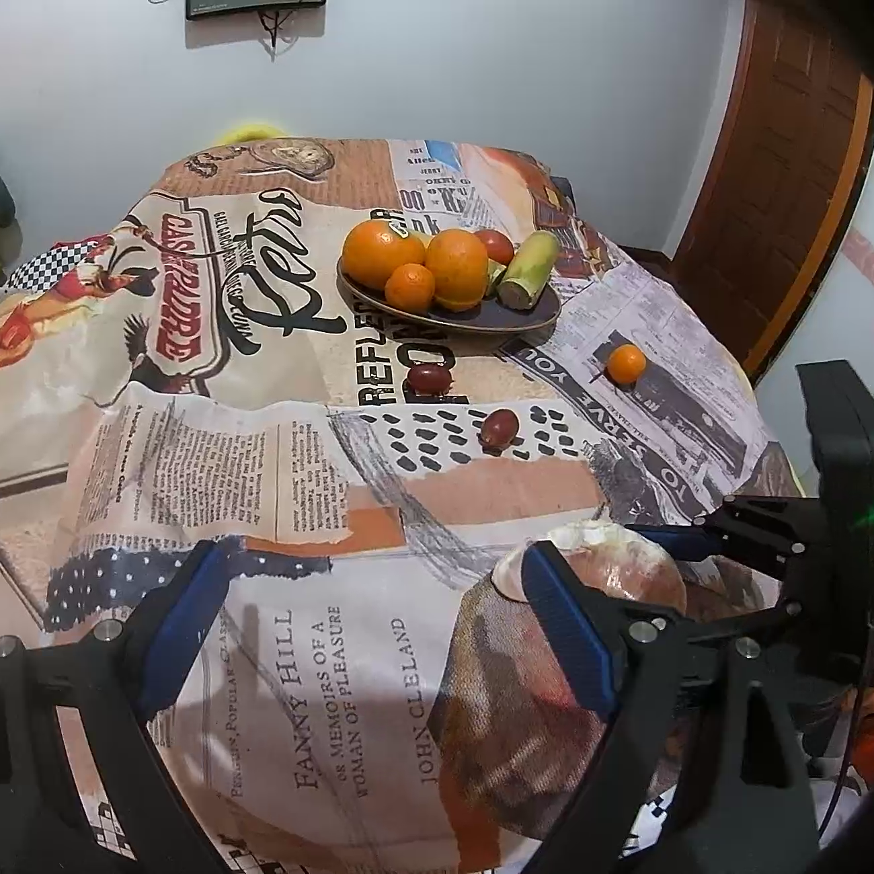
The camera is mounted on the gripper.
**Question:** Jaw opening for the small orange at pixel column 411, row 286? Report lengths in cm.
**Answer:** 3.2 cm

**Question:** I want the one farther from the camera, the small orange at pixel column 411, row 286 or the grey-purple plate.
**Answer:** the grey-purple plate

